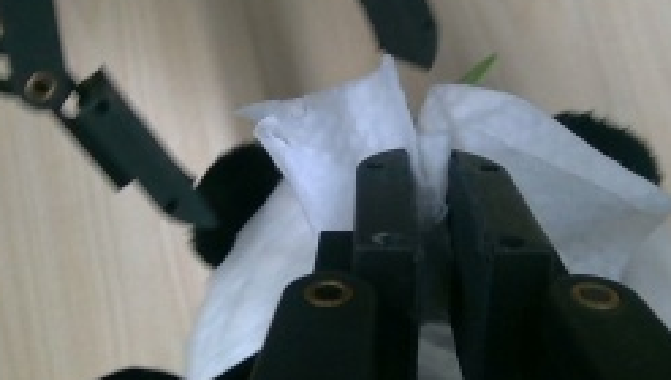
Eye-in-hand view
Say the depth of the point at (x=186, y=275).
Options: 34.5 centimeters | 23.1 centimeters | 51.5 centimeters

23.1 centimeters

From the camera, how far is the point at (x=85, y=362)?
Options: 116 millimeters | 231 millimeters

231 millimeters

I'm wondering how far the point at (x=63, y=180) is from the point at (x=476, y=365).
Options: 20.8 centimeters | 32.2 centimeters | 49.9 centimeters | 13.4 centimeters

20.8 centimeters

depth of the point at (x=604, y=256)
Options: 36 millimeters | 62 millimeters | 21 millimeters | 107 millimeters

107 millimeters

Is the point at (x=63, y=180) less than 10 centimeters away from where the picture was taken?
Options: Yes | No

No

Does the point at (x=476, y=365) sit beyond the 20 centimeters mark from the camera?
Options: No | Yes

No

